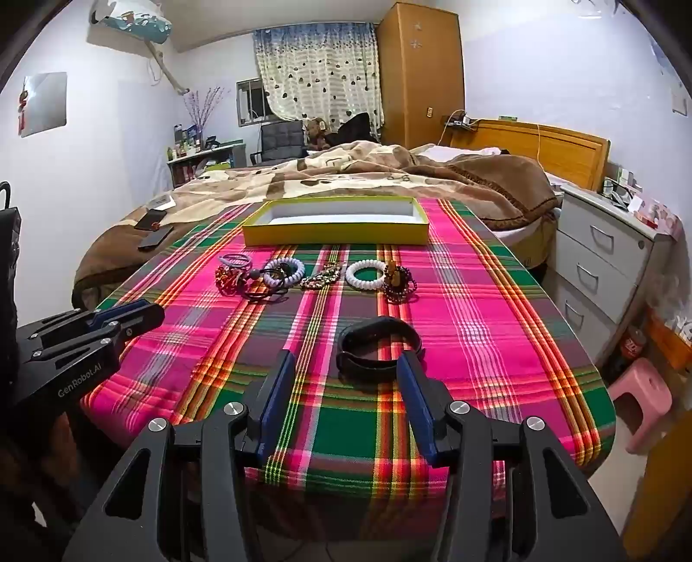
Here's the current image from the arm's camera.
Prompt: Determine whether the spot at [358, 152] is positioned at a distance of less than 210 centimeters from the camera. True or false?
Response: True

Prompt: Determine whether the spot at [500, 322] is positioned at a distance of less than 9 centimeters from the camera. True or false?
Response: False

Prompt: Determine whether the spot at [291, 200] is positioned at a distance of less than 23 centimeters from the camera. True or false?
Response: False

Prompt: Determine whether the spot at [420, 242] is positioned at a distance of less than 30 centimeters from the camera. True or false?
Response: False

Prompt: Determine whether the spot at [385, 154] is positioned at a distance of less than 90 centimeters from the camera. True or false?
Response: False

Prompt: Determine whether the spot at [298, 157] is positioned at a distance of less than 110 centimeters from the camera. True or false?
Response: False

